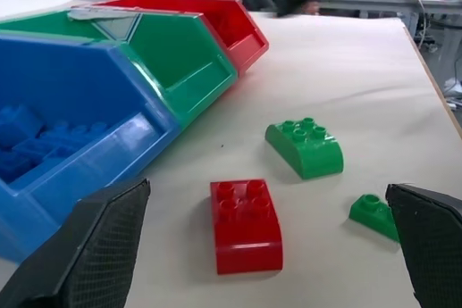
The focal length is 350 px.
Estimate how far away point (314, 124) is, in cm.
26.4
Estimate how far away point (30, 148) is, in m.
0.238
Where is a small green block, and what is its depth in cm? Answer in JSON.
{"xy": [304, 143], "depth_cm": 24.6}
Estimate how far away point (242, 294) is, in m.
0.157
